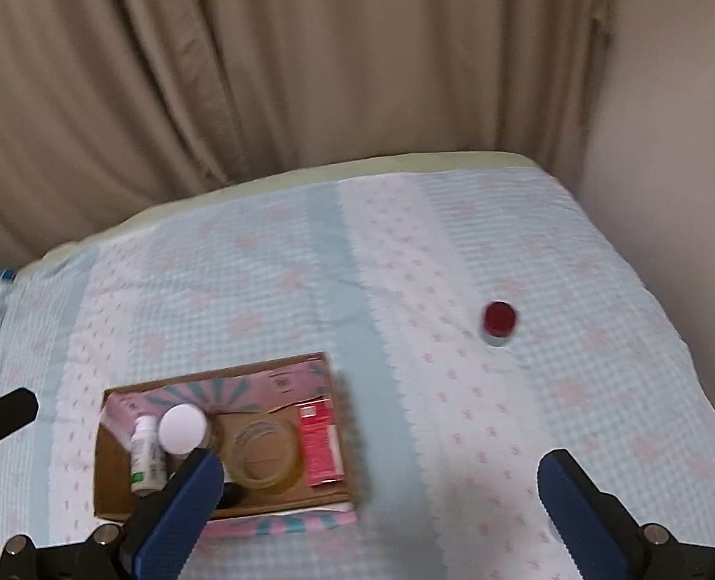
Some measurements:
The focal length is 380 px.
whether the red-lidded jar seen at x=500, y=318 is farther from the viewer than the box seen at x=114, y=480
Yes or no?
Yes
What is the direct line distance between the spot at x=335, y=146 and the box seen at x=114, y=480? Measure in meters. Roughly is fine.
0.80 meters
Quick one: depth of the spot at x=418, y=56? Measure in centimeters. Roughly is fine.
70 centimeters
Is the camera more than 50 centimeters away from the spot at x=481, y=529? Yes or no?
No
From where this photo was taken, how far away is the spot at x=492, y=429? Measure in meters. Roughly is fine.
0.42 meters
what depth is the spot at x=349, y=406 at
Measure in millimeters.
458 millimeters
